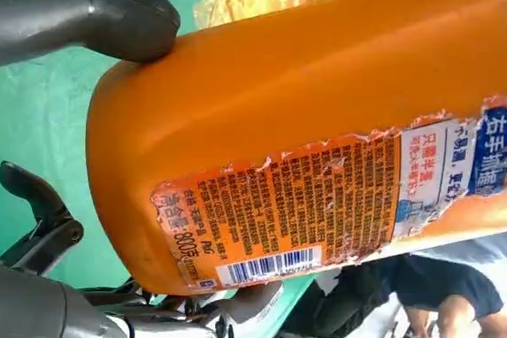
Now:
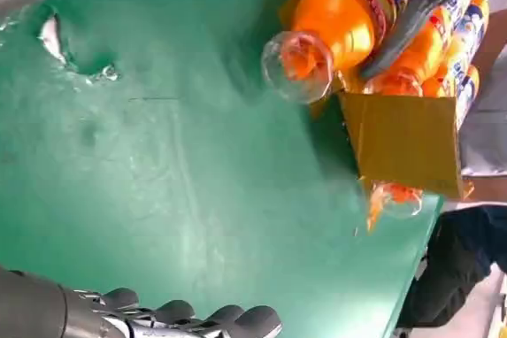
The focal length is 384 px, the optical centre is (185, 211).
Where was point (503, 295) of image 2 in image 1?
[395, 322]
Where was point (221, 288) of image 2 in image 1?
[79, 269]
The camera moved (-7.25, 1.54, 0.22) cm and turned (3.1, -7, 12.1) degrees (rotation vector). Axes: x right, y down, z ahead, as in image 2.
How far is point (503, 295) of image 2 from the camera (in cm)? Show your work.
In image 1: (395, 322)
Lens distortion: small
Corrected for the turn = (395, 322) rotated by (-3.1, 7, -12.1) degrees = (488, 298)
Disparity in x = 488 - 503 = -15 px
Pixels from centre = 488 - 185 = 303 px
Depth = (focal length * move right - pixels from centre * move ahead) / disparity = (384 * (-7.25) - 303 * 0.22) / (-15) = (-2784 - 66.66) / (-15) = -2850.66 / (-15) = 190.0 cm
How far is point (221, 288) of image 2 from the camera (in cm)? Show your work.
In image 1: (79, 269)
Lens distortion: small
Corrected for the turn = (79, 269) rotated by (-3.1, 7, -12.1) degrees = (143, 305)
Disparity in x = 143 - 221 = -78 px
Pixels from centre = 143 - 185 = -42 px
Depth = (focal length * move right - pixels from centre * move ahead) / disparity = (384 * (-7.25) - (-42) * 0.22) / (-78) = (-2784 - (-9.24)) / (-78) = -2774.76 / (-78) = 35.6 cm
